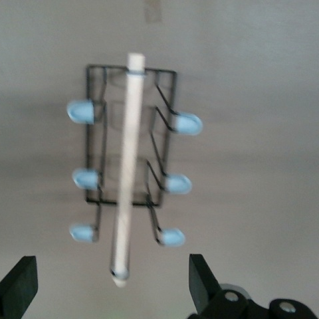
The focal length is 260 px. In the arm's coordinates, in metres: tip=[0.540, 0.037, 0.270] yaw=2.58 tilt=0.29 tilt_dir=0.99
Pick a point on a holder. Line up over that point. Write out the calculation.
Holder: at (88, 144)
Going straight down, the gripper lands at: (120, 186)
Offset right in the image: about -0.058 m
Offset up in the image: about -0.008 m (measured parallel to the ground, though from here the point appears above the landing spot)
Image right, in the arm's axes = (cos(yaw), sin(yaw)) = (cos(2.58), sin(2.58)) = (-0.846, 0.533)
Image up, in the arm's axes = (-sin(yaw), cos(yaw)) = (-0.533, -0.846)
Move = offset right * image right + offset up * image up = -0.058 * (-0.846, 0.533) + (-0.008) * (-0.533, -0.846) = (0.053, -0.024) m
New position = tip + move = (0.540, 0.037) + (0.053, -0.024) = (0.593, 0.013) m
Distance to move = sqrt(0.053^2 + (-0.024)^2) = 0.058 m
Lined up already (within 0.02 m)? 0.058 >= 0.02, so no
